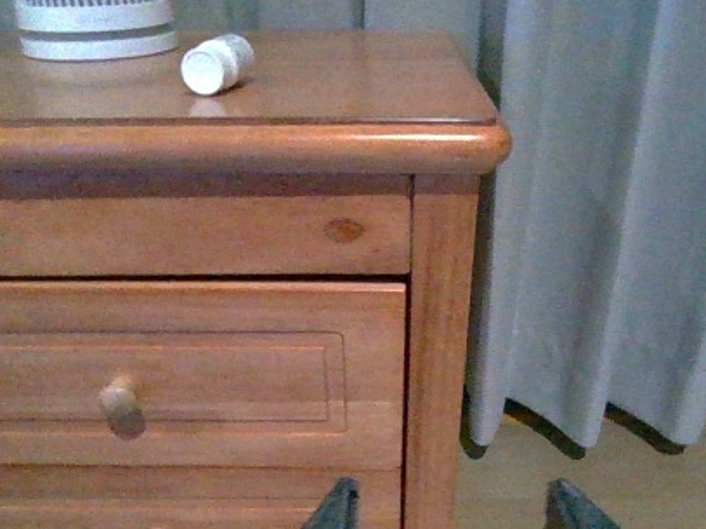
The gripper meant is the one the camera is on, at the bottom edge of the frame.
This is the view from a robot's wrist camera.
the round knob near (x=118, y=404) left or right of hand:
Left.
camera-to-round knob near (x=118, y=404) distance:
0.46m.
forward distance from the gripper tips along the gripper's axis to the drawer near (x=236, y=373):
0.31m.
